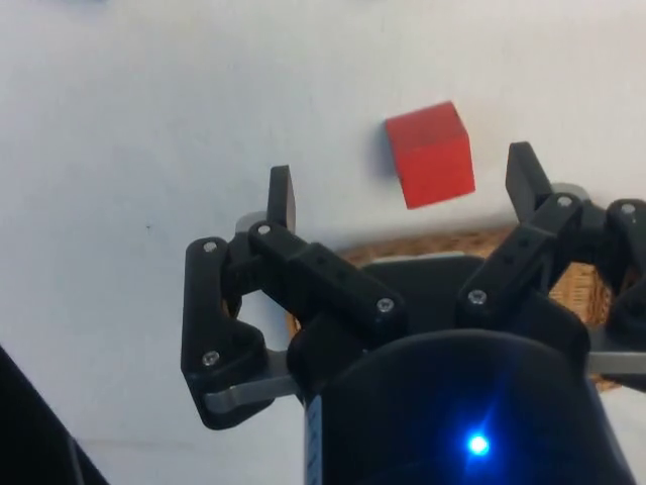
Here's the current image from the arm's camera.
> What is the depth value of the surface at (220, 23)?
39.6 cm.
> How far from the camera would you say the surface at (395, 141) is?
42.4 cm.
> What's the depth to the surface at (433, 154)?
41.2 cm.
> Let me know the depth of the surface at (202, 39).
40.2 cm.
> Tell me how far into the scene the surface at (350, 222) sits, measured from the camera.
50.6 cm.
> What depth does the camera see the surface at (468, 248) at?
49.8 cm.
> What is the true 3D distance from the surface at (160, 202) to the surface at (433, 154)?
21.4 cm.
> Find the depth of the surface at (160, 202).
48.1 cm.
